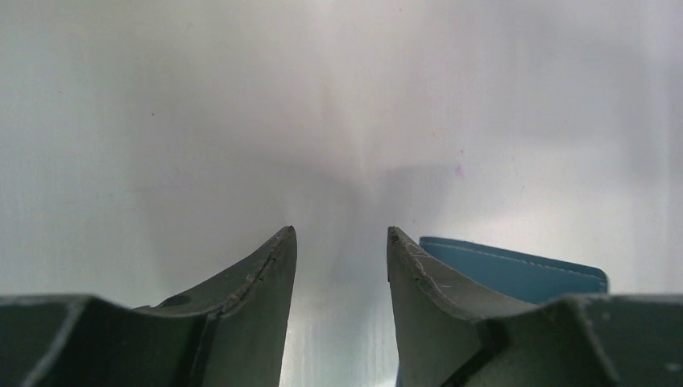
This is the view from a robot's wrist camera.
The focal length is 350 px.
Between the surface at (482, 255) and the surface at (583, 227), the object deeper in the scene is the surface at (583, 227).
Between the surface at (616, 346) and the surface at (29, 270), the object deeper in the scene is the surface at (29, 270).
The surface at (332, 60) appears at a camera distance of 16 centimetres.
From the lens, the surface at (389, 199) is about 18 centimetres away.
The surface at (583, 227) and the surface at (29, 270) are 34 centimetres apart.
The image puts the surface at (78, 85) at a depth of 12 centimetres.
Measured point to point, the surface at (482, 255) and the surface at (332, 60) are 11 centimetres apart.
